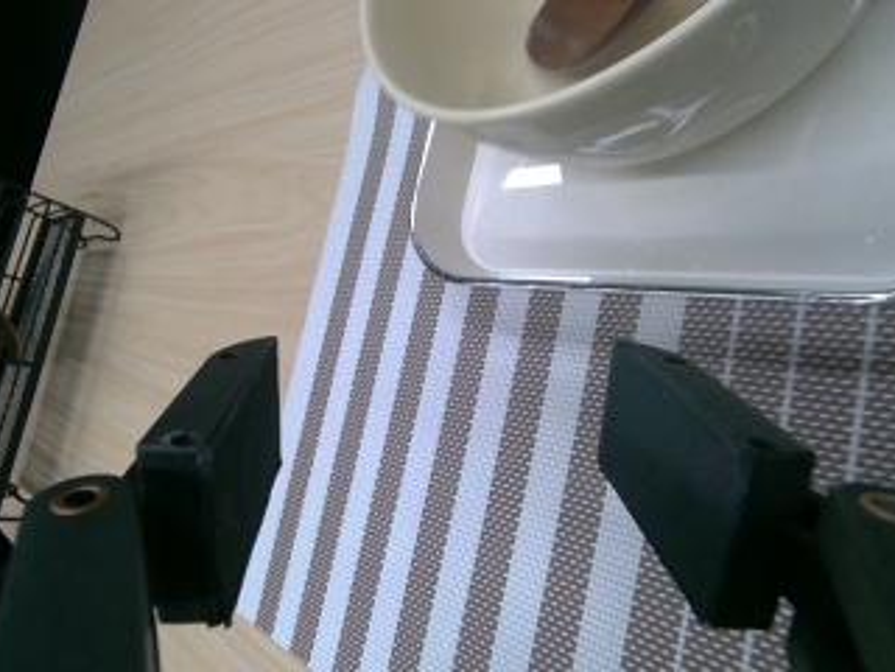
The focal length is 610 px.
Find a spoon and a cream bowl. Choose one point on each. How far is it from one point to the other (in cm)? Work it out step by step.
Spoon: pixel (555, 35), depth ≈ 17.2 cm
Cream bowl: pixel (706, 60), depth ≈ 10.4 cm
Difference in the image plane ≈ 3.9 cm
Depth difference = 17.2 − 10.4 = 6.8 cm
Distance = √(difference in the image plane² + depth difference²) = √(3.9² + 6.8²) = 7.8 cm
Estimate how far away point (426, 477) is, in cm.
19.6
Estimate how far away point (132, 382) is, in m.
0.36
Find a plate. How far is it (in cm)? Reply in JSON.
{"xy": [818, 208], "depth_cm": 13.6}
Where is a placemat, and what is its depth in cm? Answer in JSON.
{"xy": [454, 555], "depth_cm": 18.2}
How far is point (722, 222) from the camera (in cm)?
14.9
